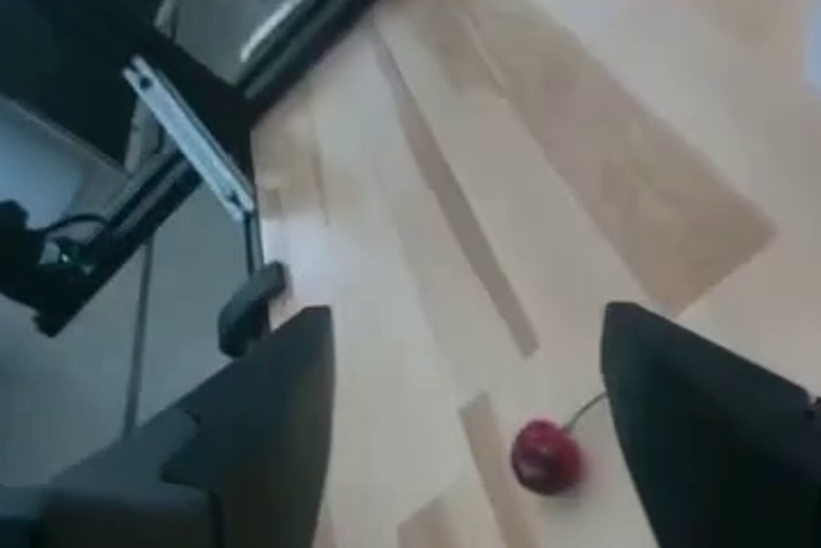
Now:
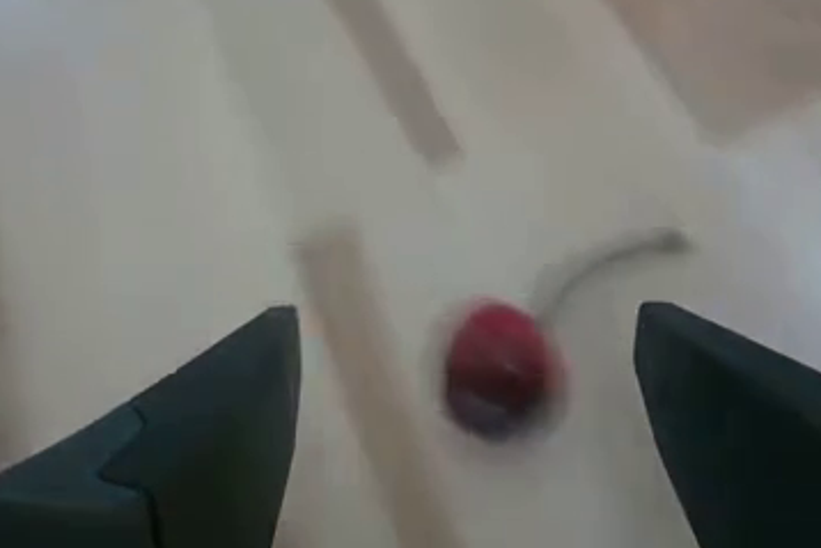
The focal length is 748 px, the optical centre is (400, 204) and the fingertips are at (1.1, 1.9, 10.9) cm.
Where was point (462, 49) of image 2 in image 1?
[541, 287]
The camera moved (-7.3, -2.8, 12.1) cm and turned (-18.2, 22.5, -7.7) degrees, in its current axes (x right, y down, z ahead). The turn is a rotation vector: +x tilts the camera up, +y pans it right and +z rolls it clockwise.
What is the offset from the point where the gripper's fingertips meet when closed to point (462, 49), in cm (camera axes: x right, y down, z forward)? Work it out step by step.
In image 1: (541, 287)
Lens distortion: small
With the camera's turn undone = (541, 287) rotated by (18.2, -22.5, 7.7) degrees = (246, 42)
Shift in x = 246 - 462 = -216 px
Pixels from centre = 246 - 400 = -154 px
Depth = (focal length × move right - pixels from centre × move ahead) / shift = (748 × (-7.3) - (-154) × 12.1) / (-216) = (-5460.4 - (-1863.4)) / (-216) = -3597 / (-216) = 16.7 cm
Right of the camera = (x - centre x) × depth / focal length = (462 - 400) × 16.7 / 748 = 1.4 cm
Down from the camera = (y - centre y) × depth / focal length = (49 - 204) × 16.7 / 748 = -3.5 cm
Offset = (right, down, depth) - fingertips = (1.4, -3.5, 16.7) - (1.1, 1.9, 10.9) = (0.3, -5.4, 5.8) cm
Between the fingers? no
